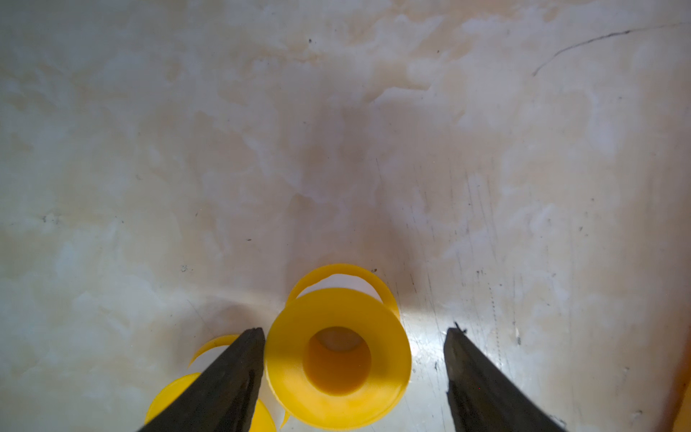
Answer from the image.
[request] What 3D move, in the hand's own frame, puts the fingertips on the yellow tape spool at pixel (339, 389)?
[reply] Left 0.3 centimetres, down 1.5 centimetres, back 0.7 centimetres
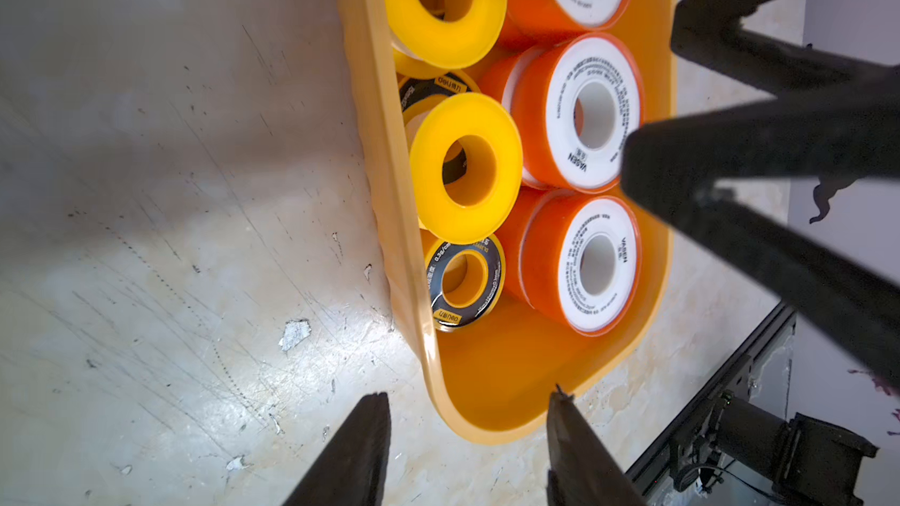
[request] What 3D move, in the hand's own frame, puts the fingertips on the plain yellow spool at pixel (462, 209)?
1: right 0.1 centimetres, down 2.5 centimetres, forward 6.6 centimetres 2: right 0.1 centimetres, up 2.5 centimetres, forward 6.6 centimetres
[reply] 2
